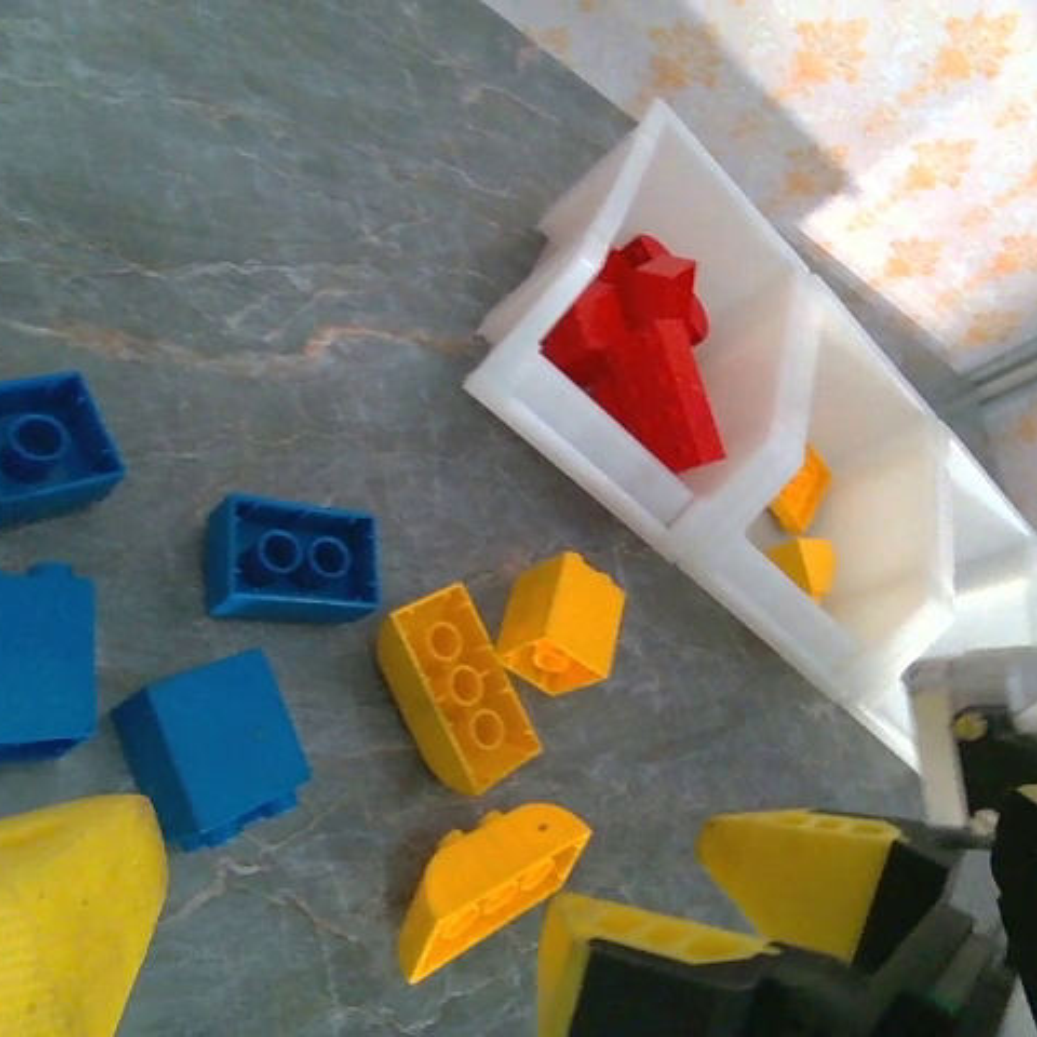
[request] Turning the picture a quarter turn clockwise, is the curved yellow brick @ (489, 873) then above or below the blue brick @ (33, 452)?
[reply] Below.
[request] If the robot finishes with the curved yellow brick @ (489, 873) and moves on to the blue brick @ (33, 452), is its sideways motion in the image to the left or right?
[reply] Left.
